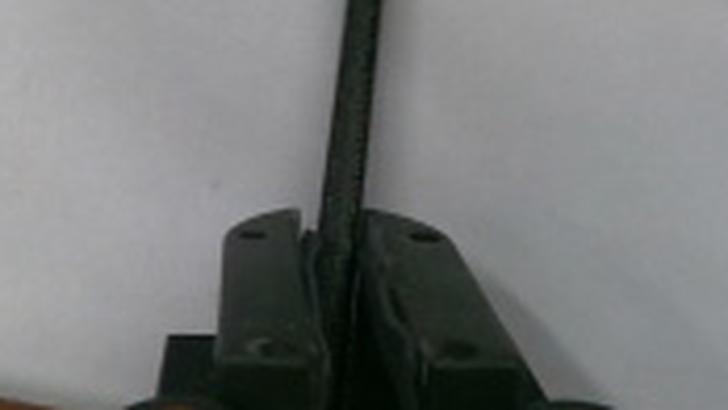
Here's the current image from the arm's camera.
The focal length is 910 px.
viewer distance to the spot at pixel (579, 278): 0.12 m
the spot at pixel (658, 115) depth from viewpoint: 0.12 m
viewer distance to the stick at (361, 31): 0.12 m
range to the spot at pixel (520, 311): 0.11 m
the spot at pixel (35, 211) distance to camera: 0.11 m
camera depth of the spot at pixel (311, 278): 0.09 m
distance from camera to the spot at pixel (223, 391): 0.07 m
